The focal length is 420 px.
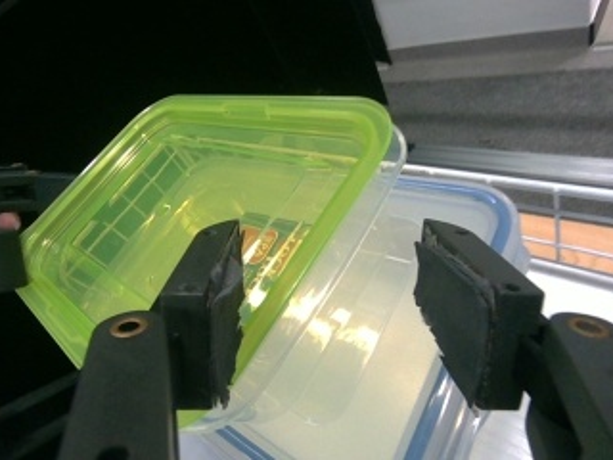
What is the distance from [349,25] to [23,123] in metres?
1.035

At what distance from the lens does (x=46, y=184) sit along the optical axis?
0.740 ft

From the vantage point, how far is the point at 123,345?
6.2 cm

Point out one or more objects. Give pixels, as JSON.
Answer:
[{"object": "lid", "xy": [207, 219]}]

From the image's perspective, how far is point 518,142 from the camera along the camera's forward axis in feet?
4.638

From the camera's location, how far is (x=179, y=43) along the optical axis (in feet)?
4.012

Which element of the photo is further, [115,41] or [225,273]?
[115,41]

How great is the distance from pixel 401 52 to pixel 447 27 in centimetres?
25.4

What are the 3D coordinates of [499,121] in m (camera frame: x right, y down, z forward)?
(0.693, -0.390, 1.510)

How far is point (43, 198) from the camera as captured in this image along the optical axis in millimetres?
226

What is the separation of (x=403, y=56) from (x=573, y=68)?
74.4 cm

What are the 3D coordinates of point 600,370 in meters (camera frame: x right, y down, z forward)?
(0.040, 0.019, 0.057)

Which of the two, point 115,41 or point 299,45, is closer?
point 115,41

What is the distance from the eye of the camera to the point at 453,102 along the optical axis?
5.493 feet

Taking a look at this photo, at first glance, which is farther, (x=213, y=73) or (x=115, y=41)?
(x=213, y=73)

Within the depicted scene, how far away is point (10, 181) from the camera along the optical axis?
0.218 metres

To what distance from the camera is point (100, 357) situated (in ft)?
0.195

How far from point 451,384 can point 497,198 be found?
0.228 feet
